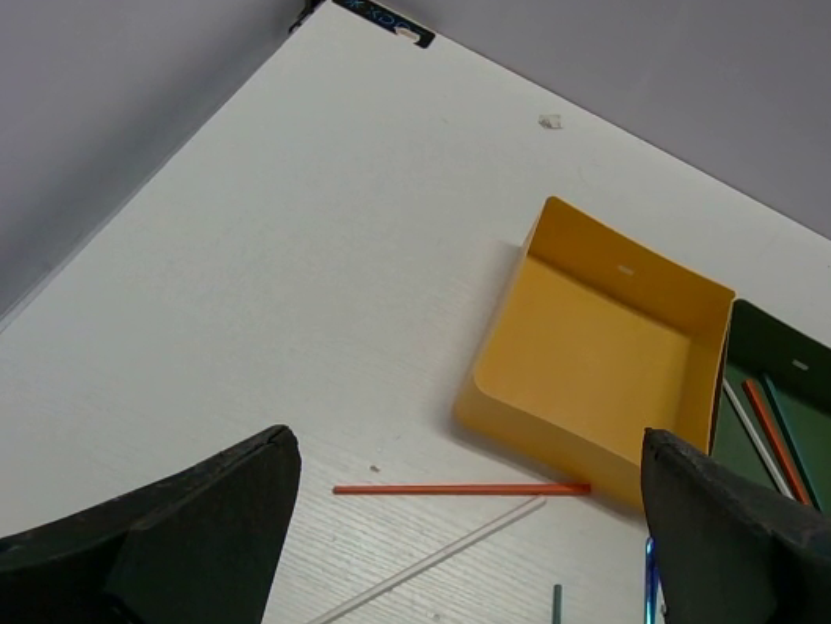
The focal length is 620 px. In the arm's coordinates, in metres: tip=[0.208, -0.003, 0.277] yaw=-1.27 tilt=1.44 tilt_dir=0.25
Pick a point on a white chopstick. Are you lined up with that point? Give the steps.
White chopstick: at (399, 577)
Spot straight below the gripper: (325, 620)
Gap right in the image ≈ 0.043 m
Gap up in the image ≈ 0.028 m
Image right, in the arm's axes = (cos(yaw), sin(yaw)) = (cos(-1.27), sin(-1.27)) = (0.296, -0.955)
Image up, in the arm's axes = (-sin(yaw), cos(yaw)) = (0.955, 0.296)
Move = gap right × image right + gap up × image up = 0.043 × (0.296, -0.955) + 0.028 × (0.955, 0.296) = (0.039, -0.033) m
New position = tip + move = (0.208, -0.003) + (0.039, -0.033) = (0.247, -0.036) m
Distance to move = √(0.039² + (-0.033)²) = 0.051 m
Lined up (within 0.02 m)? 0.051 ≥ 0.02, so no
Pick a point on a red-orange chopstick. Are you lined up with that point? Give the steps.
Red-orange chopstick: at (462, 489)
Spot straight below the gripper: (325, 620)
Gap right in the image ≈ 0.082 m
Gap up in the image ≈ 0.091 m
Image right, in the arm's axes = (cos(yaw), sin(yaw)) = (cos(-1.27), sin(-1.27)) = (0.296, -0.955)
Image up, in the arm's axes = (-sin(yaw), cos(yaw)) = (0.955, 0.296)
Move = gap right × image right + gap up × image up = 0.082 × (0.296, -0.955) + 0.091 × (0.955, 0.296) = (0.111, -0.051) m
New position = tip + move = (0.208, -0.003) + (0.111, -0.051) = (0.319, -0.054) m
Distance to move = √(0.111² + (-0.051)²) = 0.122 m
Lined up (within 0.02 m)? 0.122 ≥ 0.02, so no
